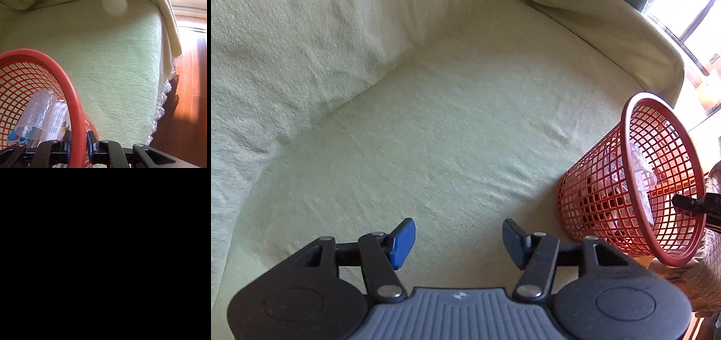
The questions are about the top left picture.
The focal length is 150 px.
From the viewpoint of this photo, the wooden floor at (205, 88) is 24.5 in away.
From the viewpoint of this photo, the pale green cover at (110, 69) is 11.4 in away.
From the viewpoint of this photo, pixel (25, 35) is 17.0 in away.
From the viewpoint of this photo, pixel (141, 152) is 3.2 in away.
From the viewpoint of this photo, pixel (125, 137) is 10.0 in away.
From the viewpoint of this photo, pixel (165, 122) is 24.5 in away.
